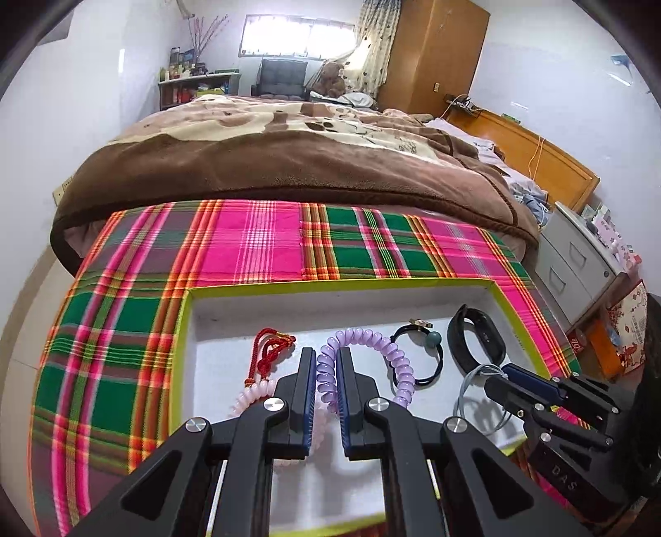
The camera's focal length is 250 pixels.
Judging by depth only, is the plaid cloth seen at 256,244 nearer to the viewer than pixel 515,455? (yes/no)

No.

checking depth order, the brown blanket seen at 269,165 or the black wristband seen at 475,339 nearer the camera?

The black wristband.

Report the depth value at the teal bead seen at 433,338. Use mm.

Roughly 189 millimetres.

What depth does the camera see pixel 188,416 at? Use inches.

Roughly 4.7 inches.

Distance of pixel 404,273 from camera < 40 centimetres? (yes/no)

Yes.

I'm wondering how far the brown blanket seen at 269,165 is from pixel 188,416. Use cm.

Roughly 56.7 centimetres.

